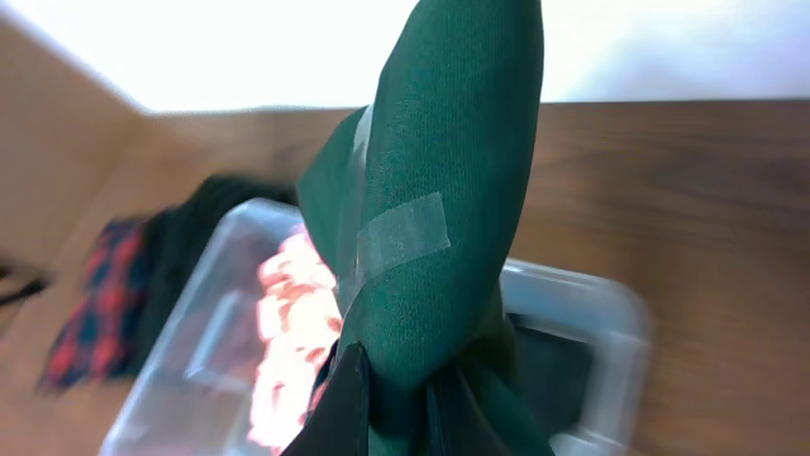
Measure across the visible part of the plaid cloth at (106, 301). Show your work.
Physical size: about 25.1 cm
Edge pixels: (81, 379), (134, 220)
Size in the image = sqrt((134 - 81)^2 + (379 - 220)^2) = 168 px
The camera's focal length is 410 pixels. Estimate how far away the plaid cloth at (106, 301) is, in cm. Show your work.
Depth = focal length * physical size / size in the image = 410 * 25.1 / 168 = 61.3 cm
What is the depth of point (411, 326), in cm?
8.3
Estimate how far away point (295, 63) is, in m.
0.58
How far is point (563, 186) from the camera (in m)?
0.43
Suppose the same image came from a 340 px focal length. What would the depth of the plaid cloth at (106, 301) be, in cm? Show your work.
Depth = focal length * physical size / size in the image = 340 * 25.1 / 168 = 50.8 cm
